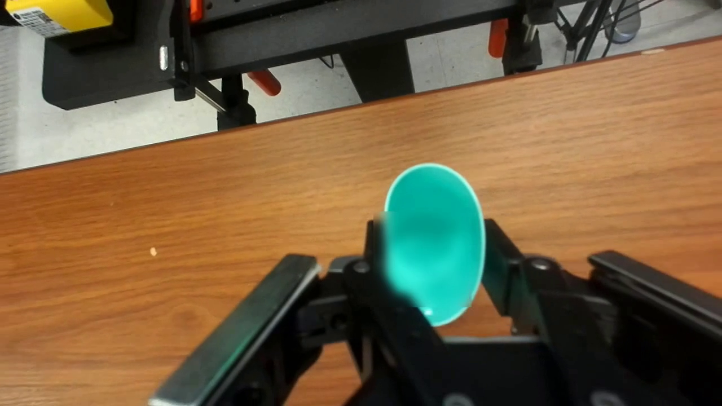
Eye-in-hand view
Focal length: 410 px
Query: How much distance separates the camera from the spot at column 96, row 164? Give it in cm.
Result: 29.2 centimetres.
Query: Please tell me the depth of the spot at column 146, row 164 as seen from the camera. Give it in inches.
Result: 11.2 inches.
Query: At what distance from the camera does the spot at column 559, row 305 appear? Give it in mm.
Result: 99 millimetres.
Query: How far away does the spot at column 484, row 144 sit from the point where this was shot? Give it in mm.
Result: 238 millimetres.
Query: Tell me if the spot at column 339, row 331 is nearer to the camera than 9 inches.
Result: Yep.
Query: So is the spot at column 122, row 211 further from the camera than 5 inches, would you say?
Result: Yep.
